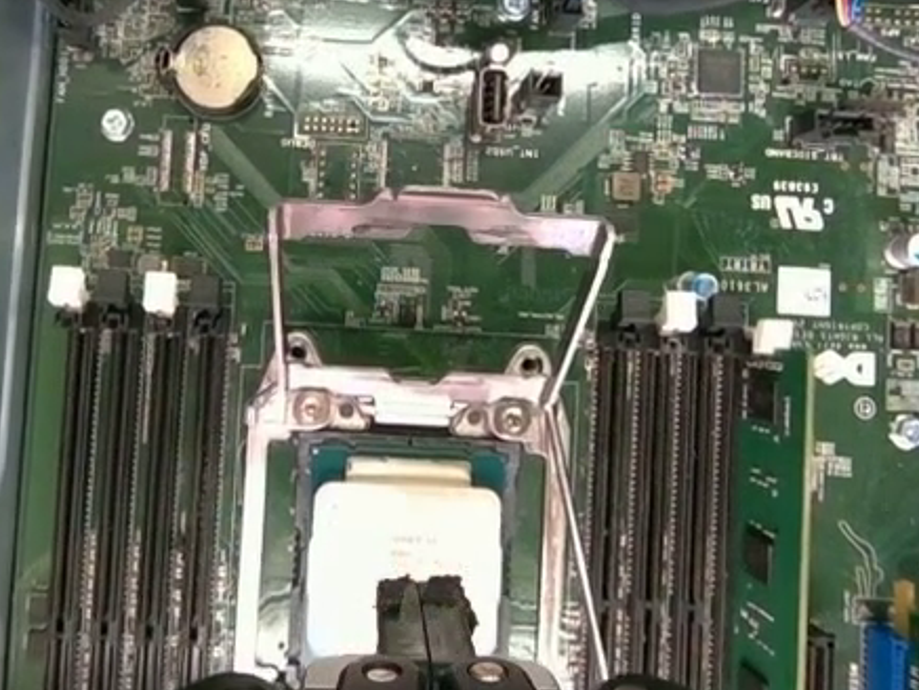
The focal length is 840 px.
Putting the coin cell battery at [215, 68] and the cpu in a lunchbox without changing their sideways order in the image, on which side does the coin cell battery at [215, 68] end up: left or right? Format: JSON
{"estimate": "left"}

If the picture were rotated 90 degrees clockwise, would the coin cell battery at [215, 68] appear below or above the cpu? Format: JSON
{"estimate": "above"}

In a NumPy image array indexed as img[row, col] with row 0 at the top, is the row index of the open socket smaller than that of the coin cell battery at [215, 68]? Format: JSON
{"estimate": "no"}

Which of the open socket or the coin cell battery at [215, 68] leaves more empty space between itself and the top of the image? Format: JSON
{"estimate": "the open socket"}

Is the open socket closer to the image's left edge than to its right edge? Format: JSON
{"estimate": "yes"}

